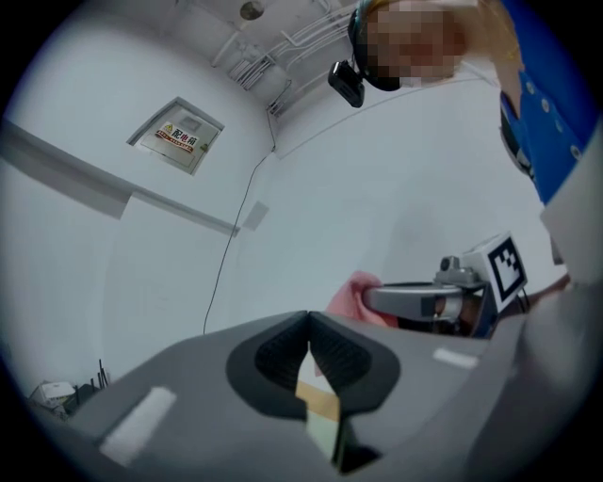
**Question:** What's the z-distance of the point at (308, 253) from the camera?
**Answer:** Around 62.0 cm.

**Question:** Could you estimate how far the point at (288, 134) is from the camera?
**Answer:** Around 115.9 cm.

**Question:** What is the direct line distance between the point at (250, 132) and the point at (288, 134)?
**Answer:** Around 35.7 cm.

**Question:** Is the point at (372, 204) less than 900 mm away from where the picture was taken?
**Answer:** Yes.

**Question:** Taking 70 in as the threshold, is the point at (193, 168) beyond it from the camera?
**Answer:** No.

